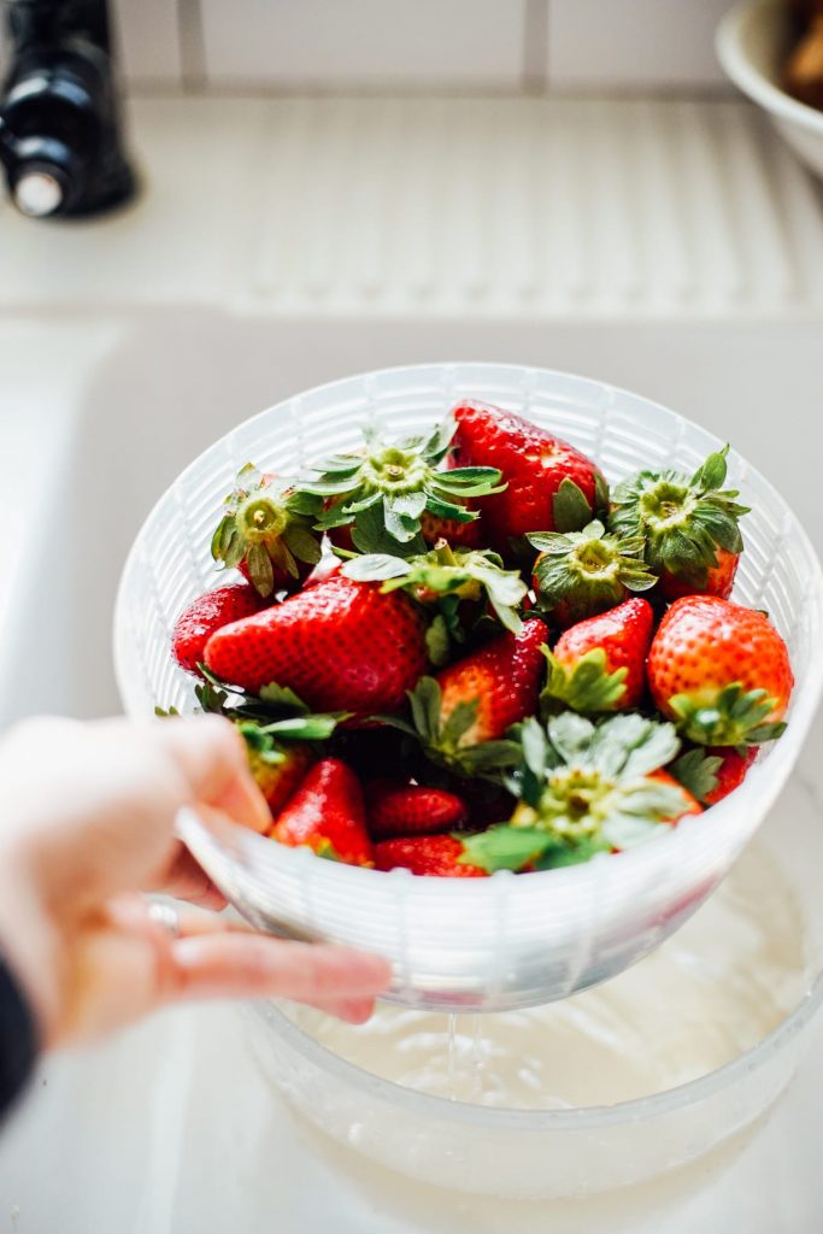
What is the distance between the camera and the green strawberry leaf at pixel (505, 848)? Roughly 21.6 inches
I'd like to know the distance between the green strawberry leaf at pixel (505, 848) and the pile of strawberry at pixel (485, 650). Roughly 3.1 inches
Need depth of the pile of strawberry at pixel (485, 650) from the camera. Roughly 23.9 inches
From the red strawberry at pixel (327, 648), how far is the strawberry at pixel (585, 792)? Roughly 3.7 inches
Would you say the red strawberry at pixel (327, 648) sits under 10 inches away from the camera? No
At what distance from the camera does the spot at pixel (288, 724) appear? Roughly 23.1 inches
